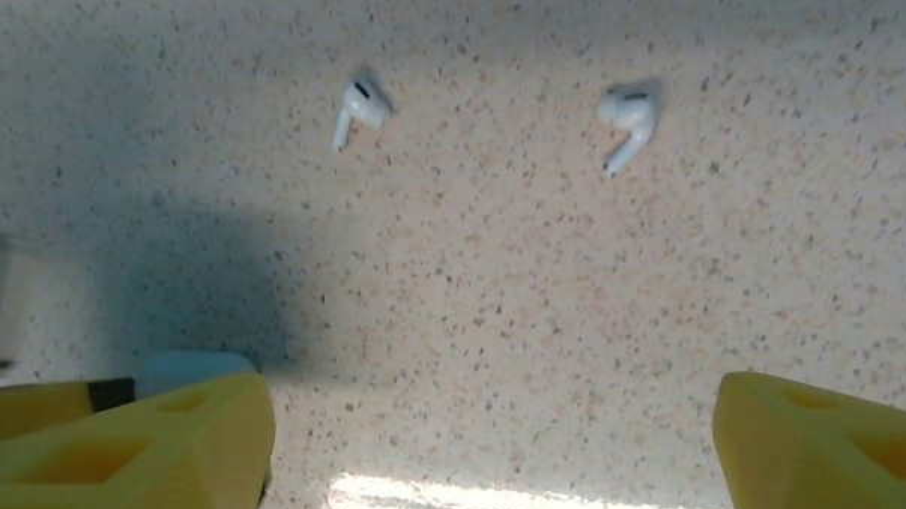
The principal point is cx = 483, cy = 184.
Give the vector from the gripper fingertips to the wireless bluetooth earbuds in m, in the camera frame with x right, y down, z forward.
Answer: (-0.053, -0.067, 0.152)
